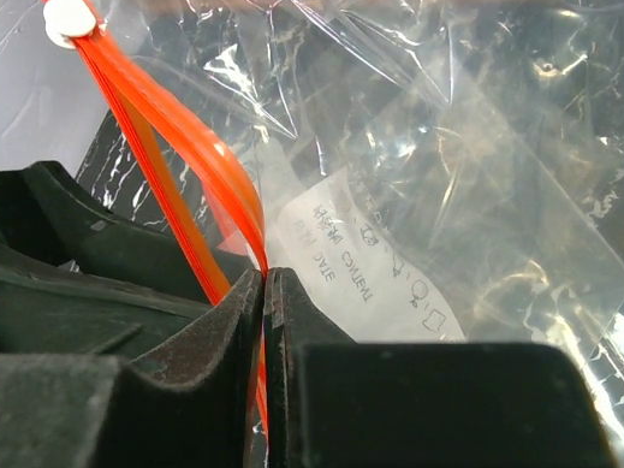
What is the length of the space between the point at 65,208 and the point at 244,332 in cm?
15.8

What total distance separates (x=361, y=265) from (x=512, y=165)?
0.409 ft

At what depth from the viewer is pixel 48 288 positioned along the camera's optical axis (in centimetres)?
13.9

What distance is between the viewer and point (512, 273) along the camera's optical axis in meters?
0.301

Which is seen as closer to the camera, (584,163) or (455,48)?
(584,163)

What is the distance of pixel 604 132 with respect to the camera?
0.959 feet

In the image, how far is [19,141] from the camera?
569 mm

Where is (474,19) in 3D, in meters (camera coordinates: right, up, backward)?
(0.125, 0.166, -0.365)

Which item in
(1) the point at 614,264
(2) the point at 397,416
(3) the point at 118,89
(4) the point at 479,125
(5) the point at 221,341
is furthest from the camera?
(4) the point at 479,125

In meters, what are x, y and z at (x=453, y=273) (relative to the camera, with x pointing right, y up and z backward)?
(0.094, -0.026, -0.320)

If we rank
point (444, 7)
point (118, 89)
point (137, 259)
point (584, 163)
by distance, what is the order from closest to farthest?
1. point (118, 89)
2. point (137, 259)
3. point (584, 163)
4. point (444, 7)

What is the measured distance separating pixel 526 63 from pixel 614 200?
0.395 ft

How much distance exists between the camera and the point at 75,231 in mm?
219

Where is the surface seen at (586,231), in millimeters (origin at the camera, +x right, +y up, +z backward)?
(160, 1, -282)

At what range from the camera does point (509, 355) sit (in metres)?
0.036

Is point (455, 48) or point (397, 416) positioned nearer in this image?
point (397, 416)

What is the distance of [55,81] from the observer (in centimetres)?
57.8

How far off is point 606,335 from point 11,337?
280 millimetres

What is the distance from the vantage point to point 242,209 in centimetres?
13.8

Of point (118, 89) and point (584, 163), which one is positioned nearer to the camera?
point (118, 89)

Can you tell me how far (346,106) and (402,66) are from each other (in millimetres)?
54

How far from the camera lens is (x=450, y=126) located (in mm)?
347

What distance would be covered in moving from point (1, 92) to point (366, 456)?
652mm
